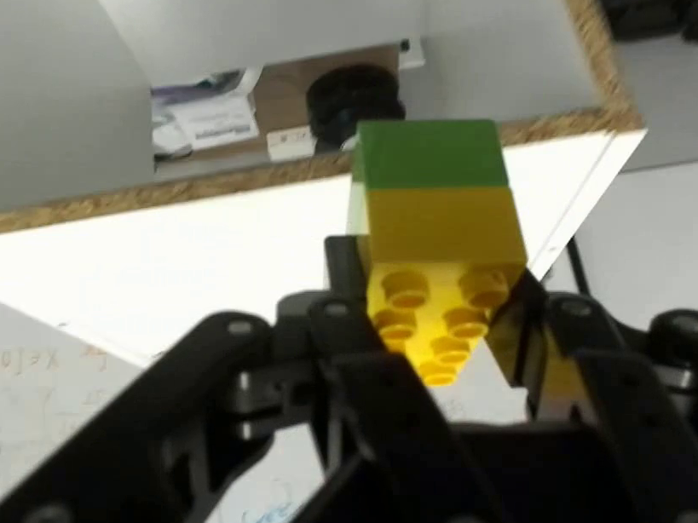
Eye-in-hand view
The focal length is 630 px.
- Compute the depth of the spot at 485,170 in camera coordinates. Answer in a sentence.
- Along the camera's viewing axis, the spot at 485,170 is 0.149 m out.
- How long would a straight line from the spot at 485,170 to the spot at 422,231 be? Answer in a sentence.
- The direct distance between the spot at 485,170 and the spot at 422,231 works out to 0.024 m.
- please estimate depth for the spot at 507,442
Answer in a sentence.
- The photo places the spot at 507,442 at a depth of 0.096 m.
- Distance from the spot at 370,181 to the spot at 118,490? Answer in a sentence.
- The spot at 118,490 and the spot at 370,181 are 0.089 m apart.
